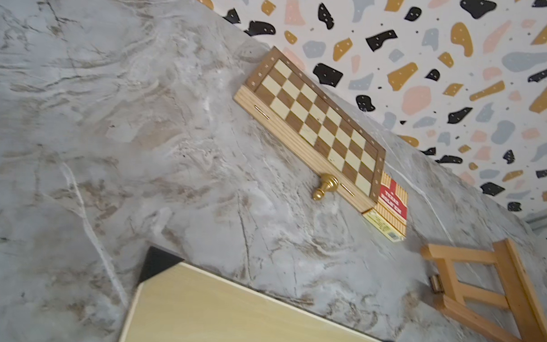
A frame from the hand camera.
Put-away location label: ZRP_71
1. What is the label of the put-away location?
The put-away location is labelled ZRP_71.
2. Distance between the surface at (85, 319) and the easel at (525, 304) please
(in centimeters) Number only.
64.0
3. For this photo, is the surface at (85, 319) or the easel at (525, 304) closer to the camera?
surface at (85, 319)
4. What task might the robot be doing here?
It may be getting ready to pick up or move one of the small items on the marbled surface, though no action is clearly under way.
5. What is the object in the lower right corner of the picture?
It is a wooden frame that looks like a small easel or stand.
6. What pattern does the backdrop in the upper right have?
It has a terrazzo-like pattern of irregular black, mustard, pink and grey patches on white.
